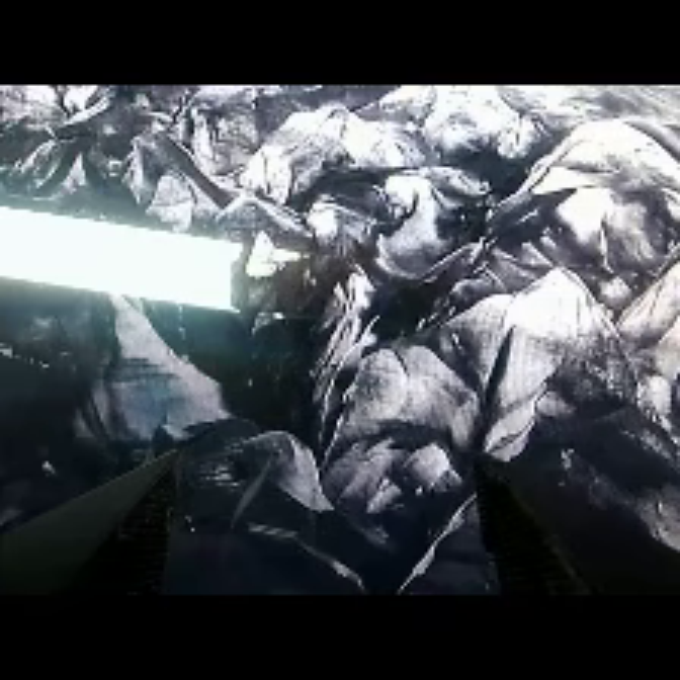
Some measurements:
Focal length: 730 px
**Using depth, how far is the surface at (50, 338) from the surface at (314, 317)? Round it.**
12 cm.

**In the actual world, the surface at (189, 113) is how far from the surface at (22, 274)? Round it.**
10 cm.

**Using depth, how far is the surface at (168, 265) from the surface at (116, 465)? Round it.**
10 cm.

